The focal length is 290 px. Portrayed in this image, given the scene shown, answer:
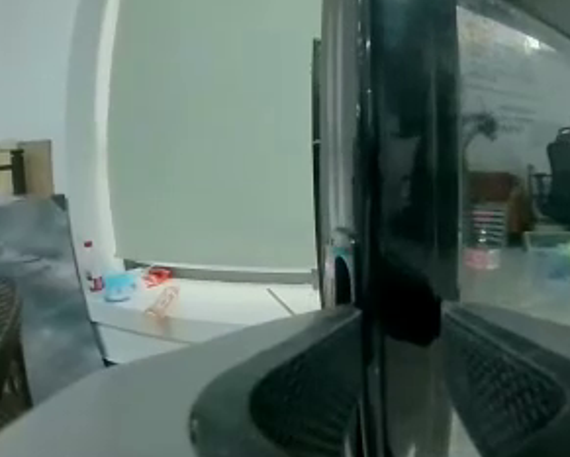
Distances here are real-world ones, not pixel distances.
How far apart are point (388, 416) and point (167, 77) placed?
1330 millimetres

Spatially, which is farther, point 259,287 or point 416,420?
point 259,287

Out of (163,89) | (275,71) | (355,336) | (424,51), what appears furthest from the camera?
(163,89)

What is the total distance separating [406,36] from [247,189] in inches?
43.09

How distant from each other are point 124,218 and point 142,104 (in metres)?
0.493

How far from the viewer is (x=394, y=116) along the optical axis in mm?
85

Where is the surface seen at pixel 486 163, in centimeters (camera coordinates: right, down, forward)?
(8.2, -2.5, 10.1)

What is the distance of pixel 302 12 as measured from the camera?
0.918 m

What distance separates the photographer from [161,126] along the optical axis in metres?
1.196

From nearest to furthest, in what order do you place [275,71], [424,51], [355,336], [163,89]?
[424,51] < [355,336] < [275,71] < [163,89]

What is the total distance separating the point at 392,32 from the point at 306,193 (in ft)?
3.347

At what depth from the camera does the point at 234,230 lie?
1220 millimetres

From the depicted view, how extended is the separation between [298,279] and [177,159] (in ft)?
2.202

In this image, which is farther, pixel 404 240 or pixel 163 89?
pixel 163 89

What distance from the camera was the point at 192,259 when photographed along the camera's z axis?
1315 millimetres

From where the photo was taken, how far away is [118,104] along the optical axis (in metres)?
1.236

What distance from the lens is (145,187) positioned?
4.226 ft

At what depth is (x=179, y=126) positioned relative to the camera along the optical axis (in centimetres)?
117.2

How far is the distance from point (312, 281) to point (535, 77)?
1.156 metres

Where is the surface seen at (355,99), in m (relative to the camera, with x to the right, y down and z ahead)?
(0.021, -0.041, 0.087)

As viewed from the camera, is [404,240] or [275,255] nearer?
[404,240]

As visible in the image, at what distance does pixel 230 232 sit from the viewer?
1.228 meters

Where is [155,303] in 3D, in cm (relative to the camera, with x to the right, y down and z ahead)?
(-49.6, 28.8, 119.3)
